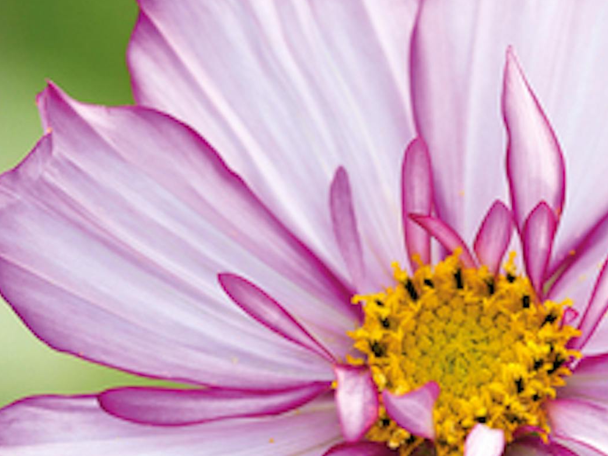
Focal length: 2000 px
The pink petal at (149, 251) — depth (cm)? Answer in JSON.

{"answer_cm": 15.2}

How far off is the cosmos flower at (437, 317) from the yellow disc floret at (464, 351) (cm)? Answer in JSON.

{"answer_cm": 0.3}

